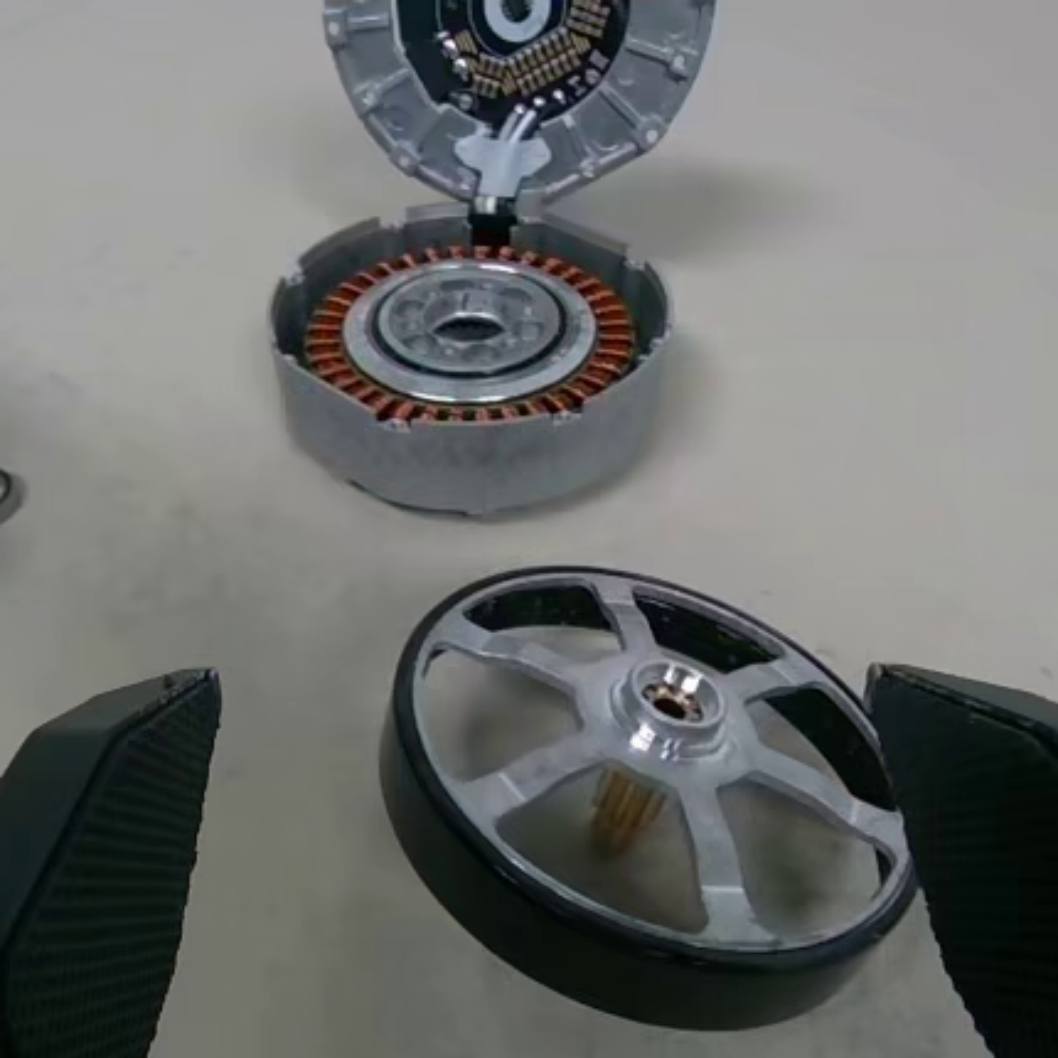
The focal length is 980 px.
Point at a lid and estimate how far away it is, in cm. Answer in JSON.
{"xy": [505, 99], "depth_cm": 24.5}
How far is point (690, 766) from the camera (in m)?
0.14
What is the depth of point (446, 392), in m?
0.21
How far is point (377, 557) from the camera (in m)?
0.21
